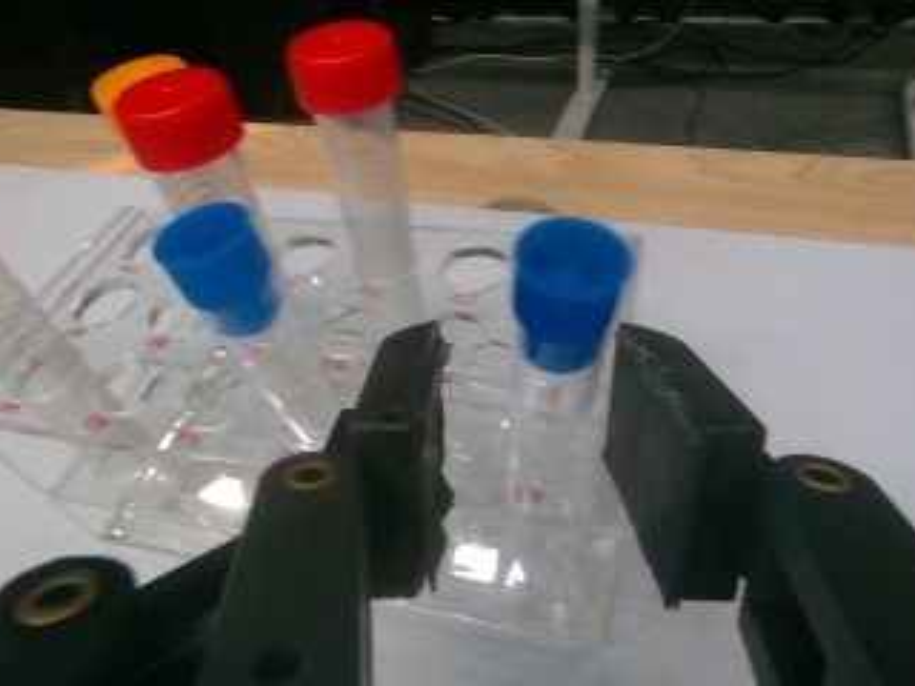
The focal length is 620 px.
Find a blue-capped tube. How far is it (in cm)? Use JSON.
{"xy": [573, 261], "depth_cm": 8.0}
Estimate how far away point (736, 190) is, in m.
0.31
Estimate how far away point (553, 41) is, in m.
1.87
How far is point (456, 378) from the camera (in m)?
0.13
